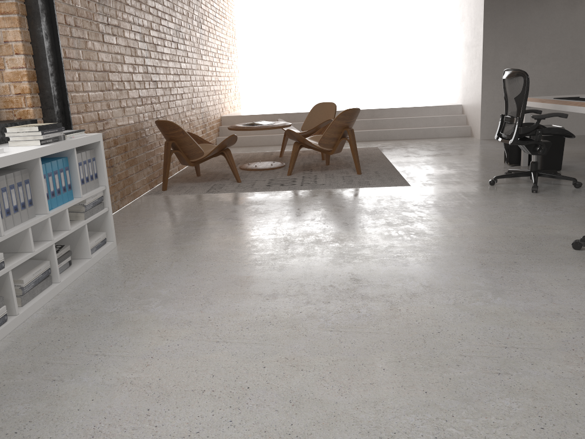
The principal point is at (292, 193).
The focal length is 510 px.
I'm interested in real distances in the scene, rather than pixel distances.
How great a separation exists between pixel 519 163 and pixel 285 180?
2715 mm

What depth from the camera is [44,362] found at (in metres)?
2.07

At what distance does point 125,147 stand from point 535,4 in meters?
6.52

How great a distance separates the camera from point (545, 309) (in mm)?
2300

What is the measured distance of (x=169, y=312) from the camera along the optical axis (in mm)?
2469

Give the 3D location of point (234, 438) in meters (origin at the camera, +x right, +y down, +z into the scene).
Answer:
(-0.18, 0.76, 1.57)

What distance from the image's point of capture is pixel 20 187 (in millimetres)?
2554

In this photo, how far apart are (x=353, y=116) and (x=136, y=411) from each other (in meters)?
4.46

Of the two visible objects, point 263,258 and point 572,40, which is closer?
point 263,258

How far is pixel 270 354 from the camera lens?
2.04 metres

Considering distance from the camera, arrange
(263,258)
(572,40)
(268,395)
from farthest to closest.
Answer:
1. (572,40)
2. (263,258)
3. (268,395)

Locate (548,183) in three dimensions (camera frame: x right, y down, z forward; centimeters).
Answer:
(244, -10, 483)

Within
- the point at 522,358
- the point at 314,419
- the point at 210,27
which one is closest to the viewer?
the point at 314,419

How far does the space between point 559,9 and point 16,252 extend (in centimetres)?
814

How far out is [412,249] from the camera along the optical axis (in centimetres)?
319

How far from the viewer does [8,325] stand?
7.66 ft

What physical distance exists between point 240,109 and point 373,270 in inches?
368

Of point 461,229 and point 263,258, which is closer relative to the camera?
point 263,258

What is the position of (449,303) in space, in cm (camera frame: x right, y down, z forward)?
(75, 52, 242)

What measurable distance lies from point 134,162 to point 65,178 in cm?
210

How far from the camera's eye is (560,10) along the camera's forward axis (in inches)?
305

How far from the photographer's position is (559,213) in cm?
381

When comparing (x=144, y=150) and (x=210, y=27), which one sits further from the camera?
(x=210, y=27)
